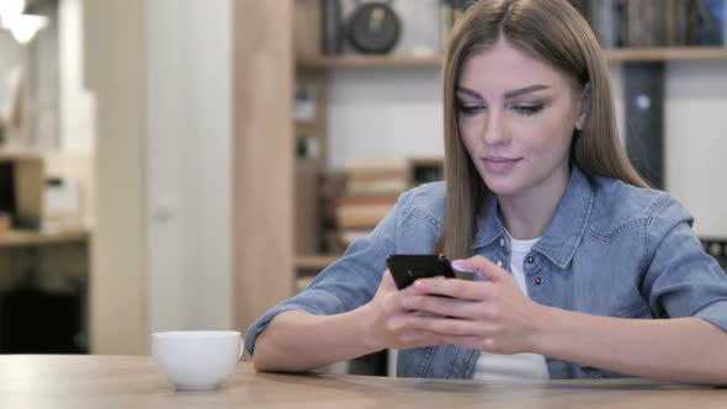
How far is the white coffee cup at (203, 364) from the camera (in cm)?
133.7
